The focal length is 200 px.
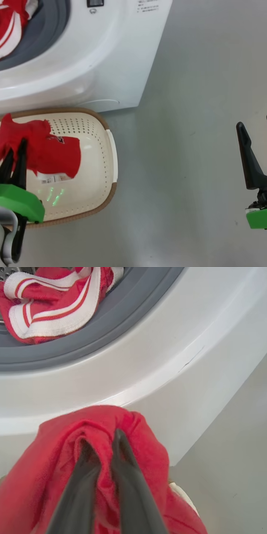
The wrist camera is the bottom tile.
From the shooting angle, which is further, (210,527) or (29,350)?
(210,527)

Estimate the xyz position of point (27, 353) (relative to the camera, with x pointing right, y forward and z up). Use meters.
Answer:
(-0.100, 0.184, 0.044)

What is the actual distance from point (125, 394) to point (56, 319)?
0.11m

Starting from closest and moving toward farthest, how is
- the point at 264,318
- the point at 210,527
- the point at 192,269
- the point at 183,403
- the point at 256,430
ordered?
1. the point at 192,269
2. the point at 264,318
3. the point at 183,403
4. the point at 210,527
5. the point at 256,430

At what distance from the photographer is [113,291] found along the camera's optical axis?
175mm

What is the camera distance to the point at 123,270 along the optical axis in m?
0.17

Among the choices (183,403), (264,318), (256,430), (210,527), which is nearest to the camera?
(264,318)

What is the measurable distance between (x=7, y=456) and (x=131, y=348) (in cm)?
22.0

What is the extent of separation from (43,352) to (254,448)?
656 millimetres

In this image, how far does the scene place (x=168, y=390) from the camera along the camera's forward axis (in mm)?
258

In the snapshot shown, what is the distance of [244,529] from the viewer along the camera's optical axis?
0.45 metres

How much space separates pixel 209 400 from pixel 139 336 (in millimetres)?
157

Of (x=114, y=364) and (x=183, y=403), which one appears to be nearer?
(x=114, y=364)

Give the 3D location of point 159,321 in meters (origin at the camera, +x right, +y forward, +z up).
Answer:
(0.025, 0.202, 0.076)

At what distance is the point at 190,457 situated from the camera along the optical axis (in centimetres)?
54.6

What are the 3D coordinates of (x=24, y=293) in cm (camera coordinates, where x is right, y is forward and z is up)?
(-10.6, 19.3, 10.5)

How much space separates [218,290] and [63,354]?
0.16 metres

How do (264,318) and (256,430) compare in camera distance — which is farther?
(256,430)

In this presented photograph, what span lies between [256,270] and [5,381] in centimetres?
25.4

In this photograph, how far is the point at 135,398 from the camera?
24.9cm

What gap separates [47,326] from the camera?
179mm

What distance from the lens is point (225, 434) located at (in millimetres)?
638

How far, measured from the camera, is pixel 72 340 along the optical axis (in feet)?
0.62
